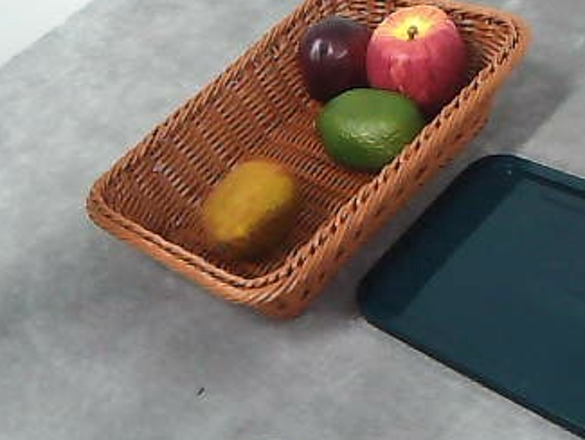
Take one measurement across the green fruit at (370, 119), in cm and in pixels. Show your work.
True size: about 5.8 cm
Edges: (333, 157), (395, 94)
Apparent size = sqrt((395 - 333)^2 + (157 - 94)^2) = 88 px
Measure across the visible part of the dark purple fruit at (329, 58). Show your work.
True size: about 5.0 cm
Edges: (299, 58), (364, 58)
Apparent size = 364 - 299 = 65 px
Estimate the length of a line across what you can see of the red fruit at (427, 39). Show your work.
True size: about 6.3 cm
Edges: (401, 92), (442, 10)
Apparent size = sqrt((442 - 401)^2 + (92 - 10)^2) = 92 px
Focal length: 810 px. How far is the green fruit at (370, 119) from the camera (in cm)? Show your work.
Distance from the camera = focal length * true size / apparent size = 810 * 5.8 / 88 = 53.4 cm
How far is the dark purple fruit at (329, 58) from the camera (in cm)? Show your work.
Distance from the camera = focal length * true size / apparent size = 810 * 5.0 / 65 = 62.3 cm
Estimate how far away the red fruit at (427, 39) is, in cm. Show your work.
Distance from the camera = focal length * true size / apparent size = 810 * 6.3 / 92 = 55.5 cm
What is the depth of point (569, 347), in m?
0.46
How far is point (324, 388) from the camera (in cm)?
48.5
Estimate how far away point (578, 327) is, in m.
0.46
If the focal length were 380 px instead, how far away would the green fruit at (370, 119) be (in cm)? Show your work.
Distance from the camera = focal length * true size / apparent size = 380 * 5.8 / 88 = 25.0 cm
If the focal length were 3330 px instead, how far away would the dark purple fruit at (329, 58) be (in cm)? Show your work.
Distance from the camera = focal length * true size / apparent size = 3330 * 5.0 / 65 = 256.2 cm
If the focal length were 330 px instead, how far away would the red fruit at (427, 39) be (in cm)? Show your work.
Distance from the camera = focal length * true size / apparent size = 330 * 6.3 / 92 = 22.6 cm
